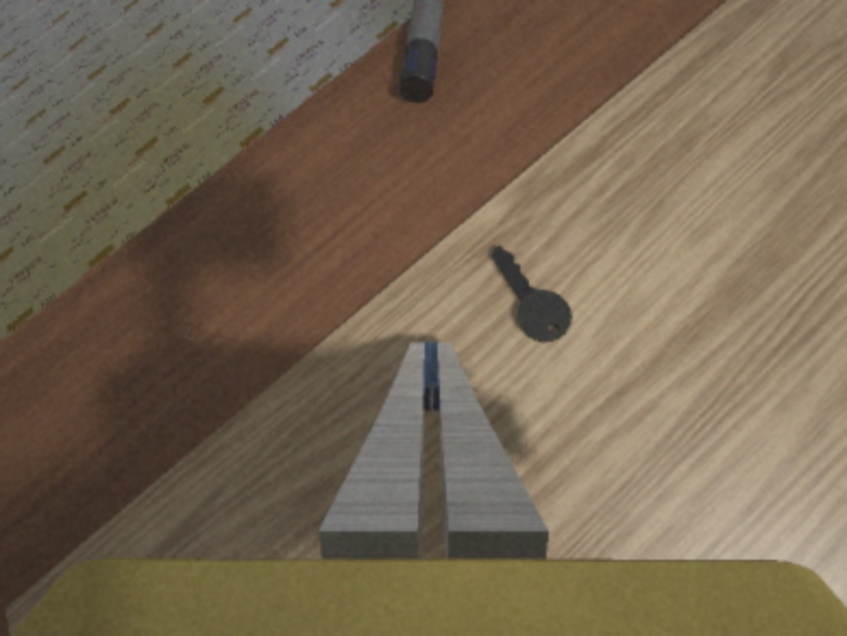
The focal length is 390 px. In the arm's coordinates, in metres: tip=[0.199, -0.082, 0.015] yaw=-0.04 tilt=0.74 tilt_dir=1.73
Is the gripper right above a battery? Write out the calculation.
Battery: at (421, 49)
Where the gripper would land, going straight down: (434, 354)
Offset right in the image ≈ -0.002 m
Offset up in the image ≈ 0.156 m
Image right, in the arm's axes = (cos(yaw), sin(yaw)) = (cos(-0.04), sin(-0.04)) = (0.999, -0.040)
Image up, in the arm's axes = (-sin(yaw), cos(yaw)) = (0.040, 0.999)
Move = offset right · image right + offset up · image up = -0.002 · (0.999, -0.040) + 0.156 · (0.040, 0.999) = (0.004, 0.156) m
Target = tip + move = (0.199, -0.082) + (0.004, 0.156) = (0.203, 0.074) m
Distance to move = √(0.004² + 0.156²) = 0.156 m
Lined up (within 0.02 m)? 0.156 ≥ 0.02, so no
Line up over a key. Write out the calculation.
Key: at (534, 301)
Where the gripper would land, going straight down: (434, 354)
Offset right in the image ≈ 0.040 m
Offset up in the image ≈ 0.019 m
Image right, in the arm's axes = (cos(yaw), sin(yaw)) = (cos(-0.04), sin(-0.04)) = (0.999, -0.040)
Image up, in the arm's axes = (-sin(yaw), cos(yaw)) = (0.040, 0.999)
Move = offset right · image right + offset up · image up = 0.040 · (0.999, -0.040) + 0.019 · (0.040, 0.999) = (0.041, 0.017) m
Target = tip + move = (0.199, -0.082) + (0.041, 0.017) = (0.240, -0.065) m
Distance to move = √(0.041² + 0.017²) = 0.044 m
Already lined up (within 0.02 m)? 0.044 ≥ 0.02, so no
